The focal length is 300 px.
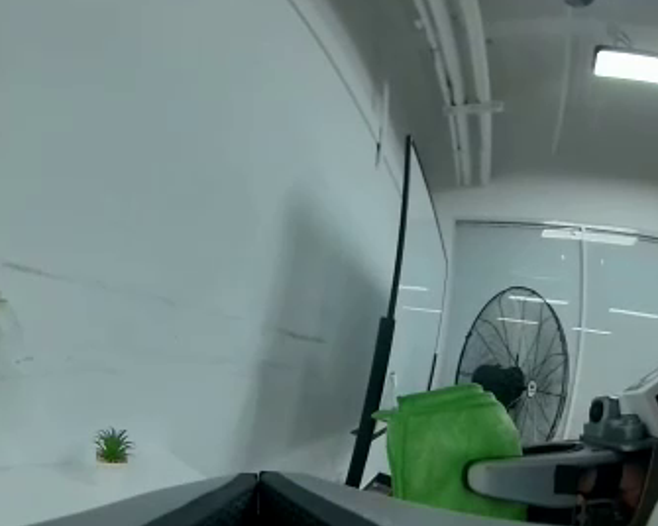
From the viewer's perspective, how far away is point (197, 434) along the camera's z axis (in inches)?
21.86

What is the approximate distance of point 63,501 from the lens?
209 millimetres

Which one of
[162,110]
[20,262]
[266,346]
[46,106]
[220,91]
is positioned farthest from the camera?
[266,346]

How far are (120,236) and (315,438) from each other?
42.21 inches

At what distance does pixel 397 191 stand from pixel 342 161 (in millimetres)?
936

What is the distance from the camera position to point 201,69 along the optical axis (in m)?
0.59

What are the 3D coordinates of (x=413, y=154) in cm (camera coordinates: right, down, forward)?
(28.0, -35.9, 98.6)

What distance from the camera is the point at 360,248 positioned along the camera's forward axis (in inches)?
56.57

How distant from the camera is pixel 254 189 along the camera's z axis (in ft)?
2.47

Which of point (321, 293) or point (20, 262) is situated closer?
point (20, 262)

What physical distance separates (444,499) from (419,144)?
10.113 ft

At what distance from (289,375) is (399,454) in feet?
2.50

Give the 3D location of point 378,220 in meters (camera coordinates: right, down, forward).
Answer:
(0.272, -0.234, 1.684)

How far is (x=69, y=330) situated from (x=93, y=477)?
0.25 m

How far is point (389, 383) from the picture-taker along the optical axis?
0.78 meters

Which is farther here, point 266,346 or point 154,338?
point 266,346

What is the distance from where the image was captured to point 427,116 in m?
2.52

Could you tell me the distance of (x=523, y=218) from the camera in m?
2.69

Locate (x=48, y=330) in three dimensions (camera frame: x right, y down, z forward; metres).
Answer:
(-0.410, 0.084, 0.306)

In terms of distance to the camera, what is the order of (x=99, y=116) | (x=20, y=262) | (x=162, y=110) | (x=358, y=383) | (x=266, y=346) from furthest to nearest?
1. (x=358, y=383)
2. (x=266, y=346)
3. (x=162, y=110)
4. (x=99, y=116)
5. (x=20, y=262)

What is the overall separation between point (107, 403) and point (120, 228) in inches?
12.29

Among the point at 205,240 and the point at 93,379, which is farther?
the point at 205,240

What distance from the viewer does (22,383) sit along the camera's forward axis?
258 millimetres
